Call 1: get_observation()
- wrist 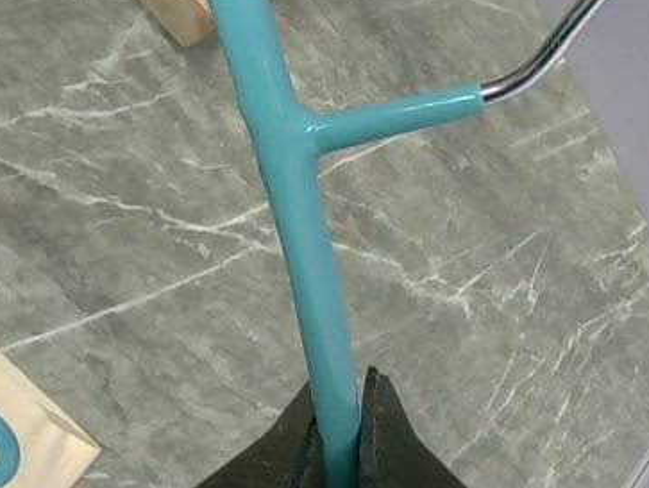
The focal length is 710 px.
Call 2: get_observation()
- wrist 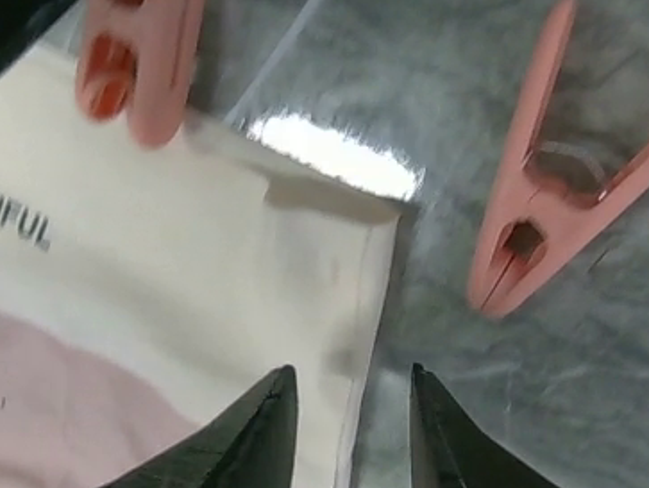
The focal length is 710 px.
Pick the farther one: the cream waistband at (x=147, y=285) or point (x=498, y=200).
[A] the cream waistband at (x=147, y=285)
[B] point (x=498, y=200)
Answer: A
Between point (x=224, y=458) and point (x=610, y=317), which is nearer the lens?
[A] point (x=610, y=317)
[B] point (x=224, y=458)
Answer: B
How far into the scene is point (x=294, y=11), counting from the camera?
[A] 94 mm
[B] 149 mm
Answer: B
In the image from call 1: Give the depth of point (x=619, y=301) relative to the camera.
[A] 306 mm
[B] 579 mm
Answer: B
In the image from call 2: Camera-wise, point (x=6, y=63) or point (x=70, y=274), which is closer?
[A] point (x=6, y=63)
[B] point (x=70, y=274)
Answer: A
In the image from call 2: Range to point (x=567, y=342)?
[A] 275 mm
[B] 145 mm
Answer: B
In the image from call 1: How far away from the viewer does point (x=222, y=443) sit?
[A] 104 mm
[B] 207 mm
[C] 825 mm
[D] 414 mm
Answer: D
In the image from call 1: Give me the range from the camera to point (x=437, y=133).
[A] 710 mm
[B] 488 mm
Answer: B
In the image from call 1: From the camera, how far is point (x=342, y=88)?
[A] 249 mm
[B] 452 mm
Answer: B
